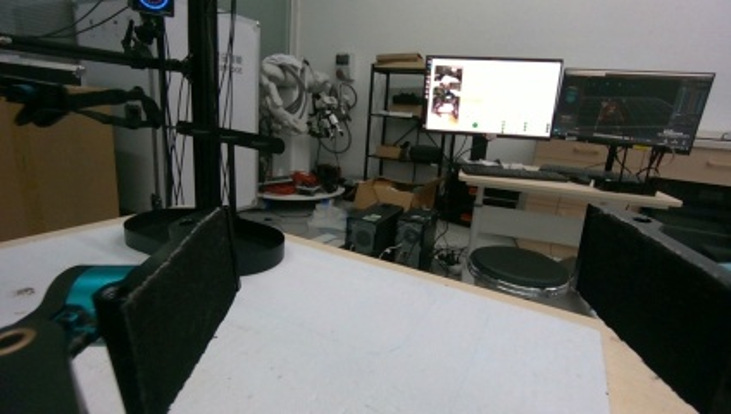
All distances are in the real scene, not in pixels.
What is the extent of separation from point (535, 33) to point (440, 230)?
1.638m

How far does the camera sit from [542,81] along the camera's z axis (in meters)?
1.675

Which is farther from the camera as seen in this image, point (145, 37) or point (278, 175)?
point (278, 175)

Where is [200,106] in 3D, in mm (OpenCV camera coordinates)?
(-606, -370, 1378)

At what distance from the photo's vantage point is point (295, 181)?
10.465 feet

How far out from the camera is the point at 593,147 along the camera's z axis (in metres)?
2.241

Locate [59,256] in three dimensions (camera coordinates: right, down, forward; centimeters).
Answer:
(-44.8, 7.3, 54.5)

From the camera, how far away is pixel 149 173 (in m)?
2.235

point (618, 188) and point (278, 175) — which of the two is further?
point (278, 175)

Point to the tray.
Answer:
(261, 247)

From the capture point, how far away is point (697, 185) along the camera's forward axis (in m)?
2.066

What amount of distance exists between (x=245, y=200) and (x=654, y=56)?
3036 mm

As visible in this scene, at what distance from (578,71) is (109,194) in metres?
2.396

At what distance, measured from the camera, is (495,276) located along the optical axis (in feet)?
3.885

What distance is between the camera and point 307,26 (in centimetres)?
366.5

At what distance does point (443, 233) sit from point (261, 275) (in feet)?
7.725

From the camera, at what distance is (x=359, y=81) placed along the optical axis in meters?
3.545
